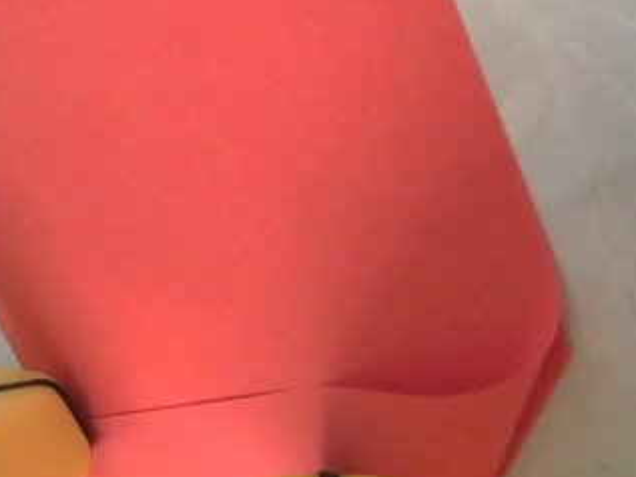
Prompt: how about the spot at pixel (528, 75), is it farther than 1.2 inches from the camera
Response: Yes.

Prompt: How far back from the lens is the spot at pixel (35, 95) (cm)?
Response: 10.1 centimetres.

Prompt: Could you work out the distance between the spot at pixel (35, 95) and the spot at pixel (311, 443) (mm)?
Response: 56 millimetres.

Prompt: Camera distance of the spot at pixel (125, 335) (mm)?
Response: 109 millimetres.

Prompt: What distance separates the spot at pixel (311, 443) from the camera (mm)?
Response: 94 millimetres.

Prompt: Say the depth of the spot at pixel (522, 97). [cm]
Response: 6.3 centimetres.

